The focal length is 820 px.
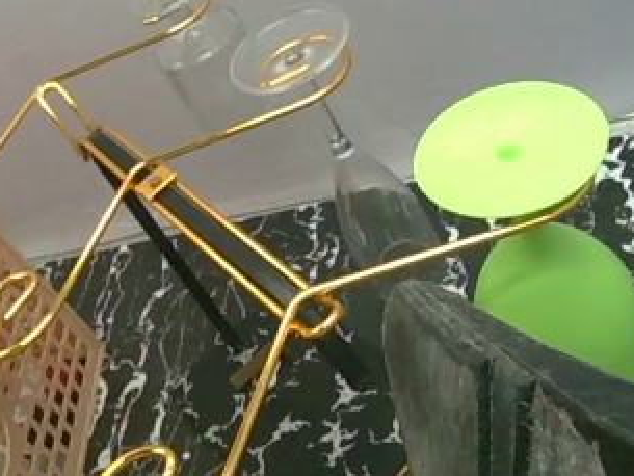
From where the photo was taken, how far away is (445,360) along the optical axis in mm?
117

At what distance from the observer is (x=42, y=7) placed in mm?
696

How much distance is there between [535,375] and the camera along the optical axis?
0.323 ft

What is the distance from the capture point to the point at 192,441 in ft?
2.17

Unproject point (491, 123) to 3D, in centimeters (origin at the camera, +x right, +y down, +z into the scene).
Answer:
(7.2, -4.8, 35.4)

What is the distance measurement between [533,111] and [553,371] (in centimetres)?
26.5

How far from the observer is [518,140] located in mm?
344

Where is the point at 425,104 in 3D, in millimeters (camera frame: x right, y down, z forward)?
(94, -119, 749)

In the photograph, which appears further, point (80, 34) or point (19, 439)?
point (80, 34)

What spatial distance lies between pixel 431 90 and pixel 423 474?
2.085 ft

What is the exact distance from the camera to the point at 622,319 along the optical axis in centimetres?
39.7

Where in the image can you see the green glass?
(564,289)

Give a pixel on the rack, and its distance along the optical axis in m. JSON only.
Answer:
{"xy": [198, 233], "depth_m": 0.392}

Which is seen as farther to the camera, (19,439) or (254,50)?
(19,439)

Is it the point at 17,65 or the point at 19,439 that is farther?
the point at 17,65

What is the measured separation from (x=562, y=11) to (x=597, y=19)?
29 mm

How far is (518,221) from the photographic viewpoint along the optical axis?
13.37 inches

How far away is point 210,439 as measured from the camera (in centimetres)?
63.7

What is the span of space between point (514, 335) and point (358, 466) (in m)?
0.48
